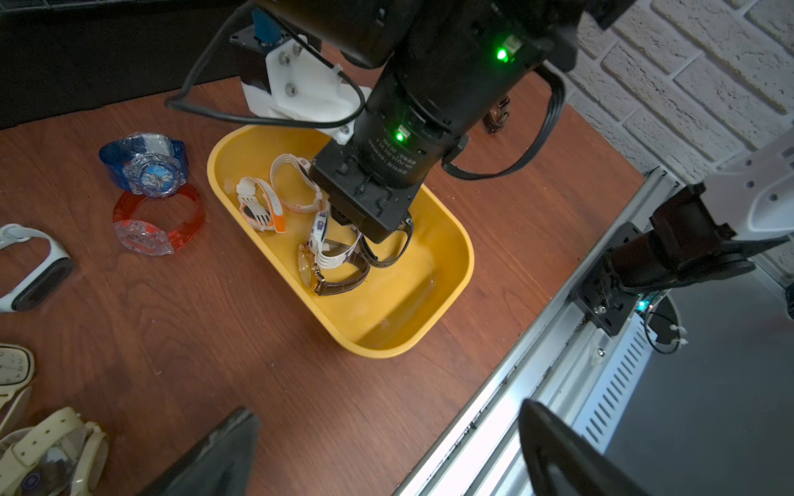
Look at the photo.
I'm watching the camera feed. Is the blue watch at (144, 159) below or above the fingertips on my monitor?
Above
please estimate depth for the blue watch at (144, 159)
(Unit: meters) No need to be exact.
0.24 metres
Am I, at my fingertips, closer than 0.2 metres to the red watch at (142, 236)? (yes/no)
No
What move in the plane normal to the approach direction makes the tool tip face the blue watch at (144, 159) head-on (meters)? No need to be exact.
0.21 metres to the left, then 0.05 metres up
